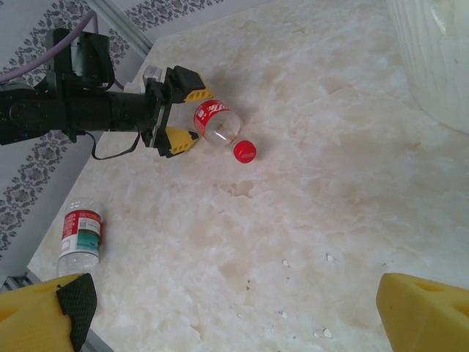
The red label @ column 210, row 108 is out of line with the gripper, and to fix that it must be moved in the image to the right.
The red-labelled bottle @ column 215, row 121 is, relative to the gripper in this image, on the left.
